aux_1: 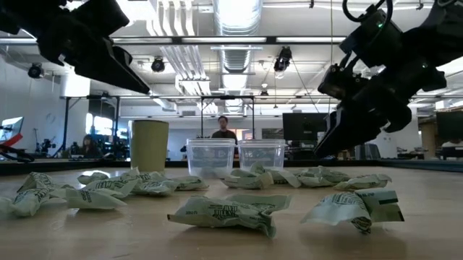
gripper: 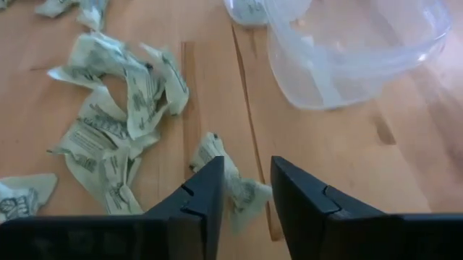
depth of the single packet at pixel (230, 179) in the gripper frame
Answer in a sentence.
Seen from the camera, the single packet at pixel (230, 179) in the gripper frame lies at a depth of 132 mm.
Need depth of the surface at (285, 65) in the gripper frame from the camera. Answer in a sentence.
The distance between the lens and the surface at (285, 65) in the gripper frame is 165 mm.
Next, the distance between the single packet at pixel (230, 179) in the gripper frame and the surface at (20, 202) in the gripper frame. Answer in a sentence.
The direct distance between the single packet at pixel (230, 179) in the gripper frame and the surface at (20, 202) in the gripper frame works out to 113 mm.
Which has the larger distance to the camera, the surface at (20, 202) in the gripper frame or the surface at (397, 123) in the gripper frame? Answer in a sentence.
In terms of distance to the camera, between the surface at (20, 202) in the gripper frame and the surface at (397, 123) in the gripper frame the larger belongs to the surface at (397, 123) in the gripper frame.
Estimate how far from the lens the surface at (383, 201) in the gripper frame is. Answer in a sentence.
Measured from the camera, the surface at (383, 201) in the gripper frame is 127 mm away.
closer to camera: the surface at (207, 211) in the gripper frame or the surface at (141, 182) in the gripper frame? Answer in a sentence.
Of the surface at (207, 211) in the gripper frame and the surface at (141, 182) in the gripper frame, nearest the camera position is the surface at (207, 211) in the gripper frame.
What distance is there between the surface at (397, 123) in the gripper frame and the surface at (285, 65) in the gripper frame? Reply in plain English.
Straight-line distance, the surface at (397, 123) in the gripper frame to the surface at (285, 65) in the gripper frame: 81 mm.
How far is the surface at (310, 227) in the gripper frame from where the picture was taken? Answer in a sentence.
The distance from the camera to the surface at (310, 227) in the gripper frame is 70 mm.
